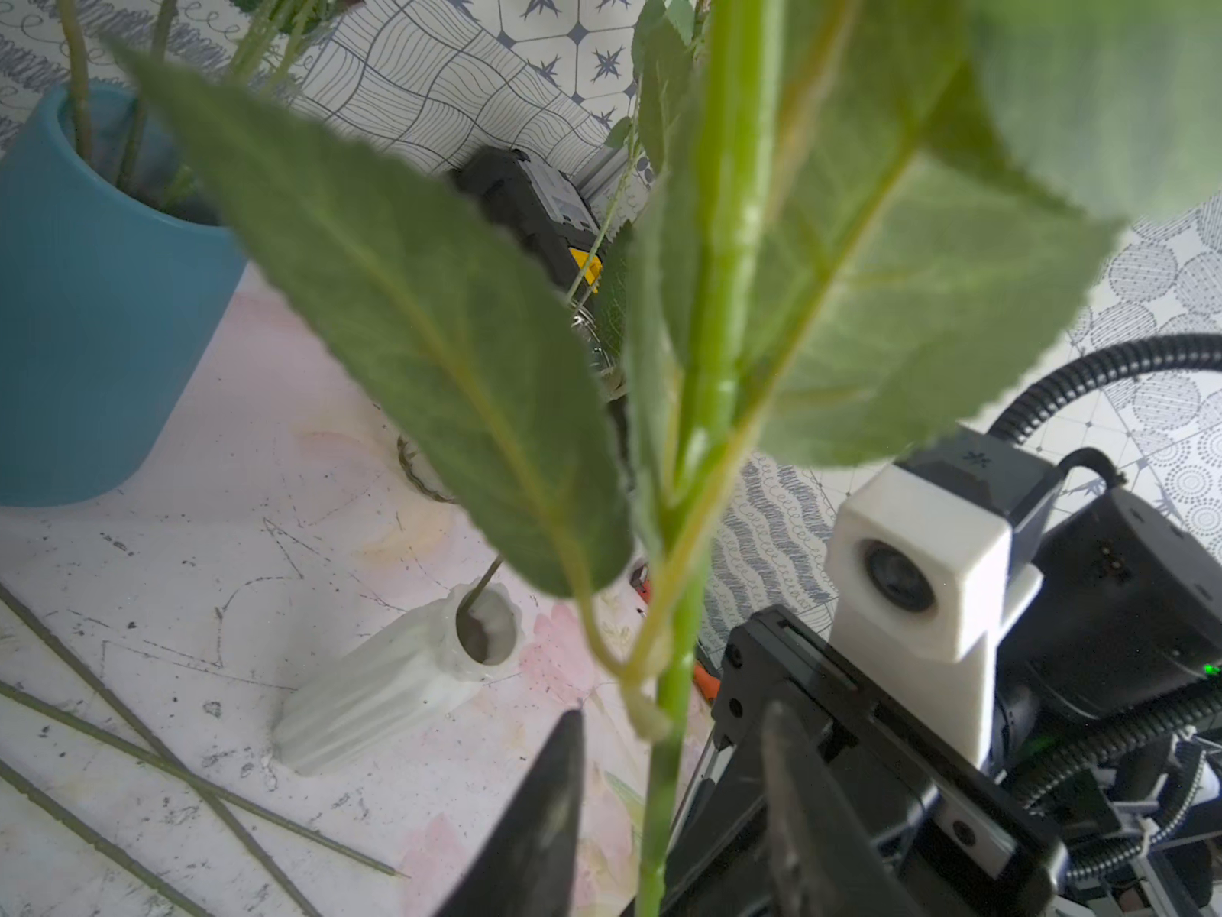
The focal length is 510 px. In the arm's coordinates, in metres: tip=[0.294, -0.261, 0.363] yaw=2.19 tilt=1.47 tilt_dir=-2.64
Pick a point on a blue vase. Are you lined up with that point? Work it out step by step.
Blue vase: pixel (93, 284)
Going straight down, the gripper lands at: (669, 740)
Offset right in the picture ≈ -0.173 m
Offset up in the picture ≈ 0.157 m
Picture right, in the arm's axes = (cos(yaw), sin(yaw)) = (cos(2.19), sin(2.19)) = (-0.580, 0.814)
Picture up, in the arm's axes = (-sin(yaw), cos(yaw)) = (-0.814, -0.580)
Move = offset right × picture right + offset up × picture up = -0.173 × (-0.580, 0.814) + 0.157 × (-0.814, -0.580) = (-0.027, -0.232) m
Goal = tip + move = (0.294, -0.261) + (-0.027, -0.232) = (0.267, -0.493) m
Distance to move = √((-0.027)² + (-0.232)²) = 0.234 m
Lined up (within 0.02 m)? 0.234 ≥ 0.02, so no
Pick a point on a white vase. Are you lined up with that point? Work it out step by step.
White vase: pixel (424, 663)
Going straight down, the gripper lands at: (669, 740)
Offset right in the picture ≈ 0.024 m (as if seen from straight overhead; perspective puts the point's pixel left of the landing spot)
Offset up in the picture ≈ 0.106 m
Picture right, in the arm's axes = (cos(yaw), sin(yaw)) = (cos(2.19), sin(2.19)) = (-0.580, 0.814)
Picture up, in the arm's axes = (-sin(yaw), cos(yaw)) = (-0.814, -0.580)
Move = offset right × picture right + offset up × picture up = 0.024 × (-0.580, 0.814) + 0.106 × (-0.814, -0.580) = (-0.100, -0.042) m
Goal = tip + move = (0.294, -0.261) + (-0.100, -0.042) = (0.194, -0.303) m
Distance to move = √((-0.100)² + (-0.042)²) = 0.108 m
Lined up (within 0.02 m)? 0.108 ≥ 0.02, so no
